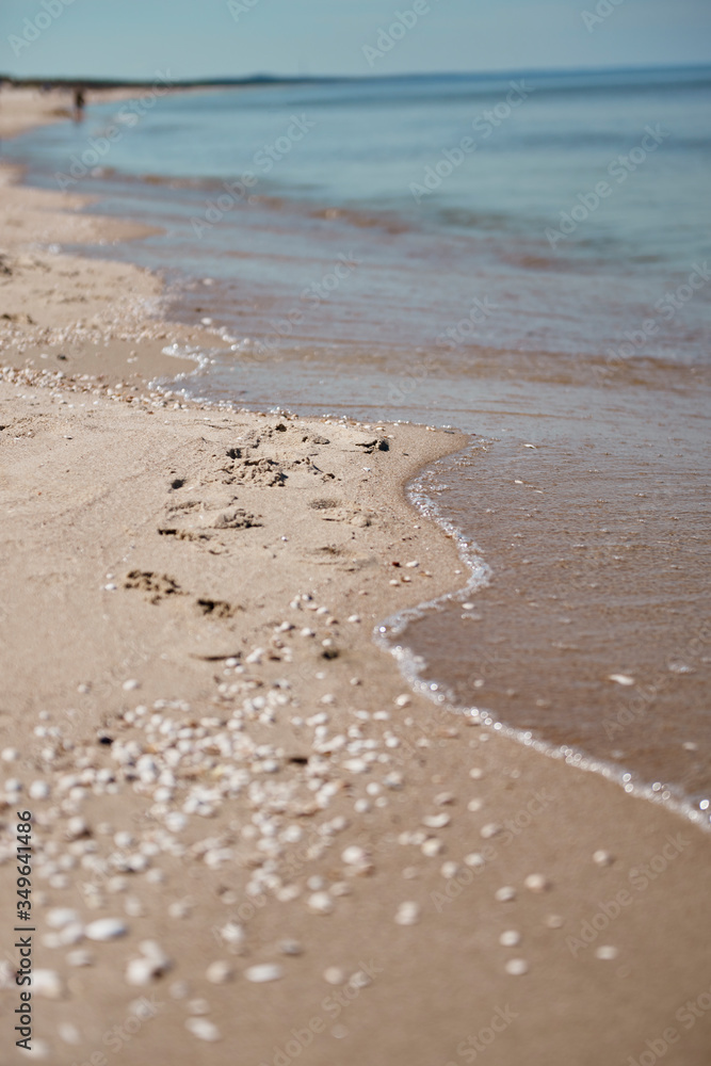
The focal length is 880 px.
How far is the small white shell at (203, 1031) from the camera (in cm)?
272.9
